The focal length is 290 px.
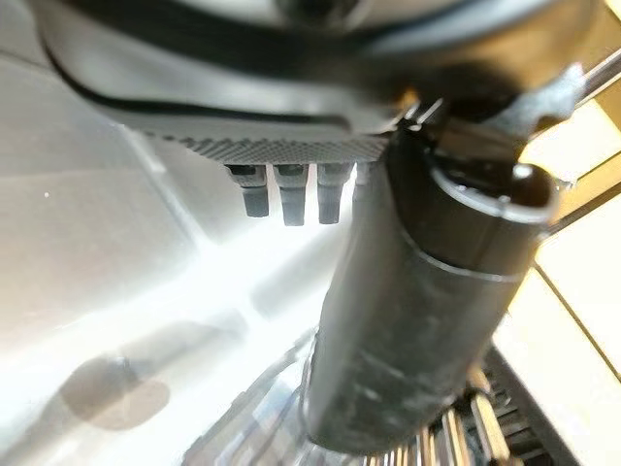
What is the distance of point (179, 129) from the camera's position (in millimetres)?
63

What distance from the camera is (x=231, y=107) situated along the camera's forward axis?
2.08 inches

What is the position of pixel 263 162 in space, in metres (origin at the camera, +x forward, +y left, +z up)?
(0.086, 0.018, 0.024)

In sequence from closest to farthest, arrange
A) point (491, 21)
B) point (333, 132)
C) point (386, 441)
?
point (491, 21) < point (333, 132) < point (386, 441)

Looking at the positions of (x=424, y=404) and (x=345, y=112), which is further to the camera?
(x=424, y=404)

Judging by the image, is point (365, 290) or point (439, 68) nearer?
point (439, 68)

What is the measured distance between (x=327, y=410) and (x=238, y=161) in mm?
78

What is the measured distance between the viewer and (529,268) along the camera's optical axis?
0.189ft

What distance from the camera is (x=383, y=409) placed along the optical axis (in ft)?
0.26

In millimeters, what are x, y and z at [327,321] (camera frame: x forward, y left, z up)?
(82, -1, -21)

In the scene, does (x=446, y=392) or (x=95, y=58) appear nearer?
(x=95, y=58)

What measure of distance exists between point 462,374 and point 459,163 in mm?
49

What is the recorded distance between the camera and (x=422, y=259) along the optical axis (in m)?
0.06

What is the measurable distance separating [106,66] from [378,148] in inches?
2.09

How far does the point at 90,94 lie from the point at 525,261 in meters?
0.09

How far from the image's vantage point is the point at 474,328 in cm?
6.2

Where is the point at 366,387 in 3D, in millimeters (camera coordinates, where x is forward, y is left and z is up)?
(77, -11, -37)

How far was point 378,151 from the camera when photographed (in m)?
0.07

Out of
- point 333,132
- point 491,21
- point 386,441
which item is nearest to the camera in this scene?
point 491,21

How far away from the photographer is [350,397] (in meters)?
0.08

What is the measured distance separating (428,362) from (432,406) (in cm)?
1.6

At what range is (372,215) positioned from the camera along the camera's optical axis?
0.202 feet
